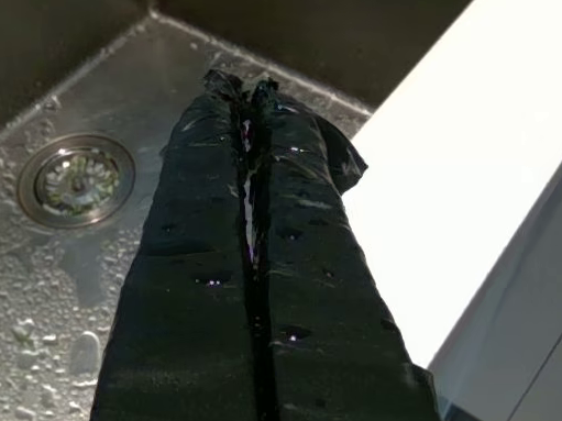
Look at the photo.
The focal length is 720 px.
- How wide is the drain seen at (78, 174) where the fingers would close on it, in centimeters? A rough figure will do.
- approx. 12 cm
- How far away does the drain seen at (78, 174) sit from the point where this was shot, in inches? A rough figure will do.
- approx. 28 in
